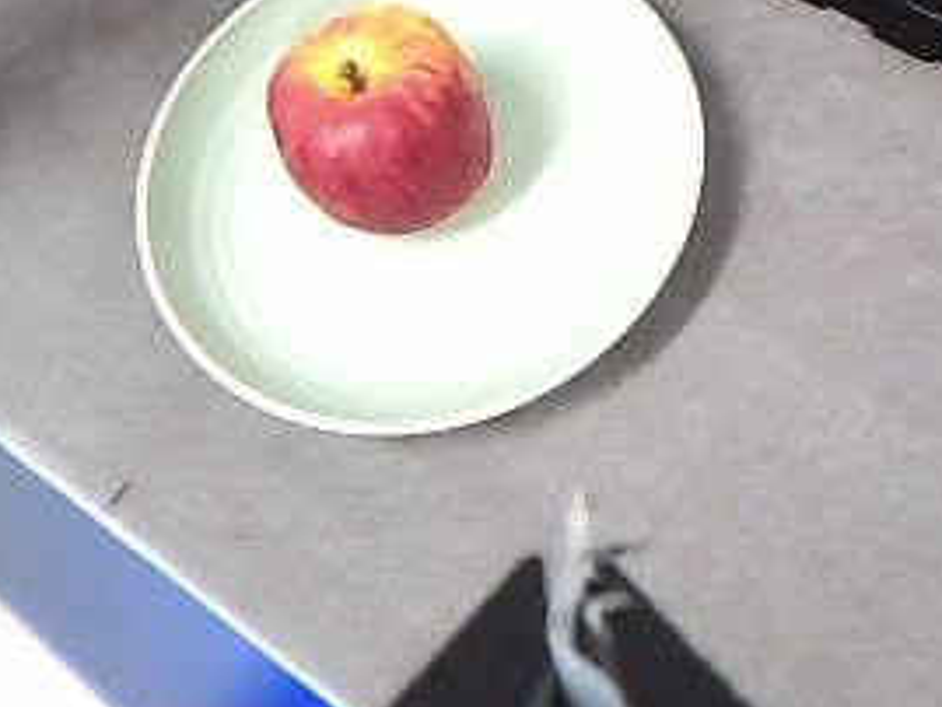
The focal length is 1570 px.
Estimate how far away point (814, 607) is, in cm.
48.4
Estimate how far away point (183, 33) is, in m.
0.615
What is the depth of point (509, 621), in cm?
11.5
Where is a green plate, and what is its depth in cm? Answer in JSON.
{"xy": [551, 236], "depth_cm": 54.5}
